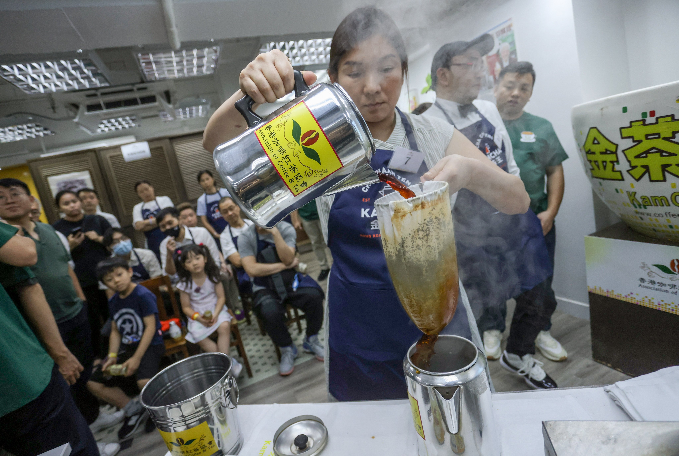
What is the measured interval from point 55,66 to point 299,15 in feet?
14.7

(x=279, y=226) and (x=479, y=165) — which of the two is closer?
(x=479, y=165)

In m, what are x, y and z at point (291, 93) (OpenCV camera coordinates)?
(-0.12, -0.35, 0.84)

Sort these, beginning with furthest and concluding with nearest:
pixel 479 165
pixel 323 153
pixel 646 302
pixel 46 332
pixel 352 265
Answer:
pixel 46 332
pixel 646 302
pixel 352 265
pixel 479 165
pixel 323 153

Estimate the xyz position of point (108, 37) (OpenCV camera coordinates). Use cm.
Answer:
(-221, -183, 311)

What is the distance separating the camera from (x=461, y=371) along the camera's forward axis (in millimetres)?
606

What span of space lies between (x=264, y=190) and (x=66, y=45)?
3.62m

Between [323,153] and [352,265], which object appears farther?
[352,265]

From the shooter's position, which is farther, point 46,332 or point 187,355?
point 187,355

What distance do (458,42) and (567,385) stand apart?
2.22 metres

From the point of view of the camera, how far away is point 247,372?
120 inches

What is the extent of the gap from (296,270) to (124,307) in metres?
1.49

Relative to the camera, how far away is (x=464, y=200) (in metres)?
1.25

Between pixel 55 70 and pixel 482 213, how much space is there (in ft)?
18.2

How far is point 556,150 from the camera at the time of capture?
1545mm

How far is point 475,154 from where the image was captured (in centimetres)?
105

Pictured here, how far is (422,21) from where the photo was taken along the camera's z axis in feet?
4.02

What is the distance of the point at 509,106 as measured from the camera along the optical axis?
150 cm

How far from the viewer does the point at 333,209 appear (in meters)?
1.07

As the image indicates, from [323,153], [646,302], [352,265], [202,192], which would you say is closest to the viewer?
[323,153]

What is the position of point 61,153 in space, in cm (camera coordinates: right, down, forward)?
(-543, -145, 634)

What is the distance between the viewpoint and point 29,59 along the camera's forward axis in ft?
11.1

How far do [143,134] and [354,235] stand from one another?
443 inches
